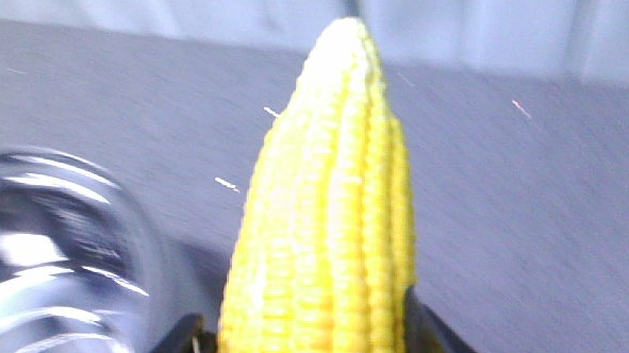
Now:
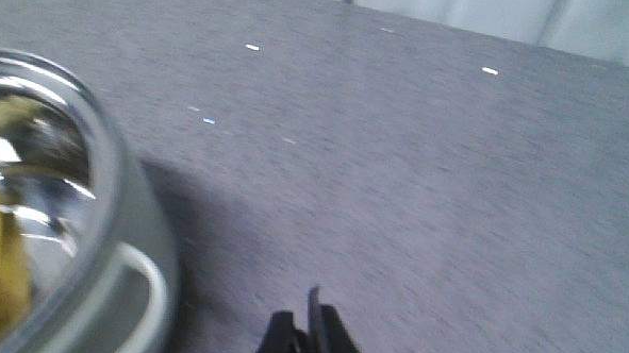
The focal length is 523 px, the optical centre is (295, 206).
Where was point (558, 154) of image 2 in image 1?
[612, 192]
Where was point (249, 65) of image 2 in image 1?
hidden
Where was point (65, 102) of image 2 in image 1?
[101, 200]
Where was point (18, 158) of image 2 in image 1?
[56, 257]
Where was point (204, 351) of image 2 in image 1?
out of view
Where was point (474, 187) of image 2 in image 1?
[528, 236]
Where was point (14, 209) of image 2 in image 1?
[54, 309]
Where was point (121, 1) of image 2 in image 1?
[145, 84]
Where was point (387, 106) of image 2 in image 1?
[422, 159]
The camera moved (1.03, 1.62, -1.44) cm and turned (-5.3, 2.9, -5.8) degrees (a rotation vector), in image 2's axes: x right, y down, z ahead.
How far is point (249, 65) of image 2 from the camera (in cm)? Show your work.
Match in image 1: hidden, so can't triangulate
Depth ≈ 49.6 cm
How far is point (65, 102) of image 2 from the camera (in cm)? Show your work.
Match in image 1: (101, 200)
Lens distortion: small
Corrected for the turn = (101, 200) rotated by (5.3, -2.9, 5.8) degrees = (73, 129)
Parallax in y = 129 − 102 = 27 px
Pixels from centre = 129 − 206 = -77 px
Depth = (focal length × move down − pixels from centre × move ahead) ÷ parallax = (523 × 1.62 − (-77) × (-1.44)) ÷ 27 = (847.26 − 110.88) ÷ 27 = 736.38 ÷ 27 = 27.3 cm
